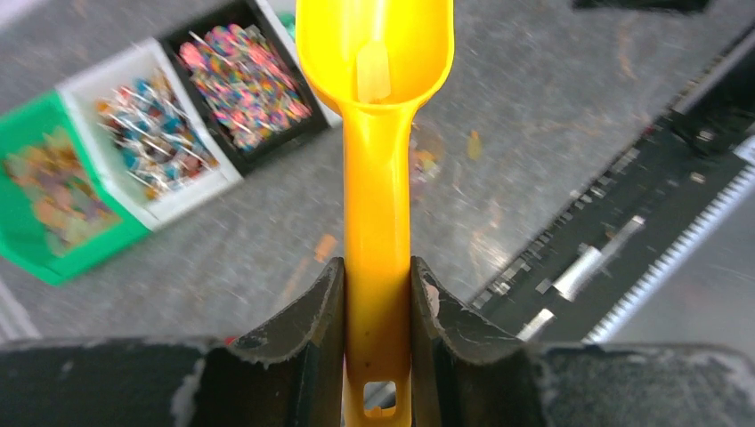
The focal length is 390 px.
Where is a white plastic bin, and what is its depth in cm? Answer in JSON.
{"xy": [90, 86], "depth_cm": 43.8}
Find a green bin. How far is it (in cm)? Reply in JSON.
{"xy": [35, 119], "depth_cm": 43.5}
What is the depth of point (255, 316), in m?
0.449
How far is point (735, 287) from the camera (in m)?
0.444
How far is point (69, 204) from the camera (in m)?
0.458
